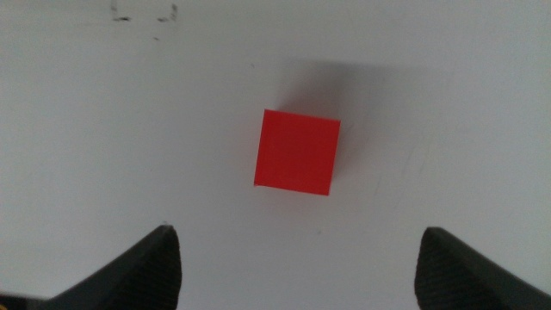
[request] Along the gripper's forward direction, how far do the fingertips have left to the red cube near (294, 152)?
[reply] 5.4 in.
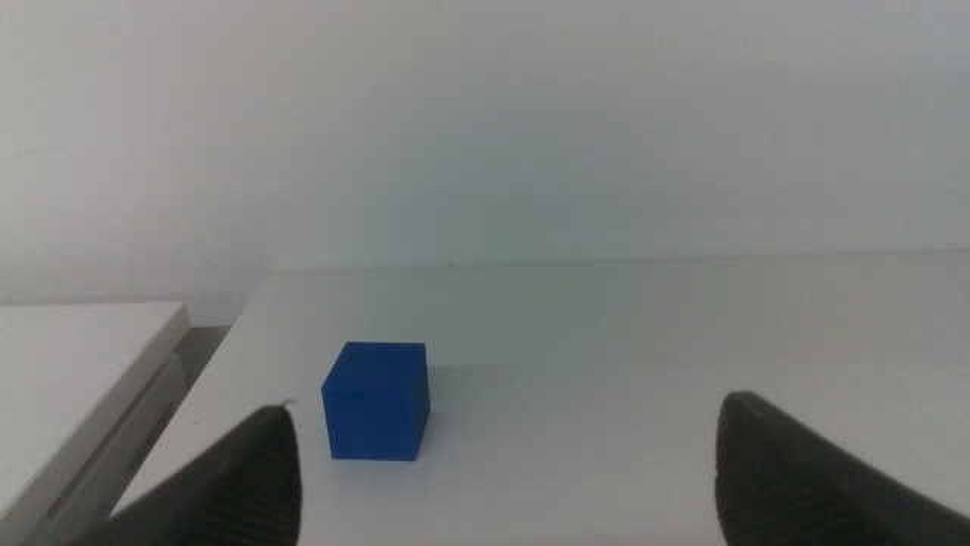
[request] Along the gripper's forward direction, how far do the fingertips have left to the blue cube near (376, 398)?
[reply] 9.1 in.
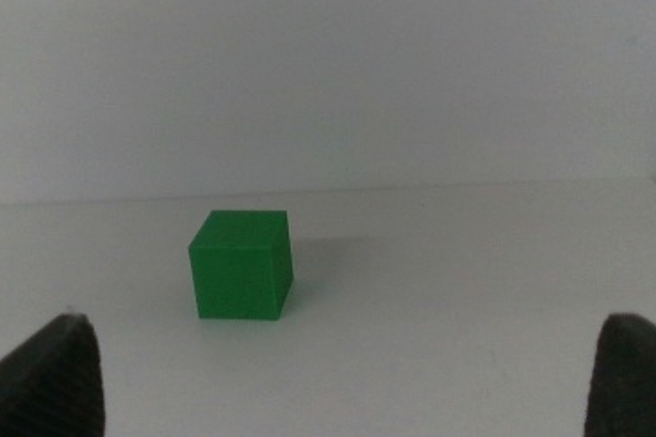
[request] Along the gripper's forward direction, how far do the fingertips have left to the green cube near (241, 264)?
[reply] 12.9 in.
